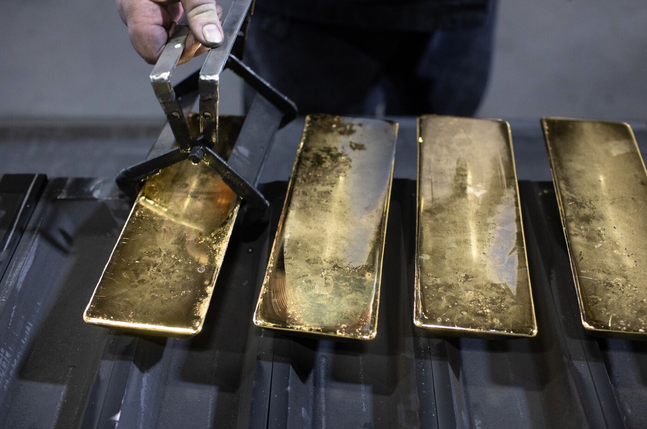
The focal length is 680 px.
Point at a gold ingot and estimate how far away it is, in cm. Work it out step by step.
Position in the image: (331, 231)
Edge pixels: (310, 332), (354, 120)
Apparent size = sqrt((354 - 310)^2 + (332 - 120)^2) = 217 px
Real size ≈ 22.0 cm
Depth = focal length * real size / apparent size = 680 * 22.0 / 217 = 68.9 cm
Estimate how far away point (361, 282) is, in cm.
65.5
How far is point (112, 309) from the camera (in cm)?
63.8
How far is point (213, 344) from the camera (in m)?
0.68
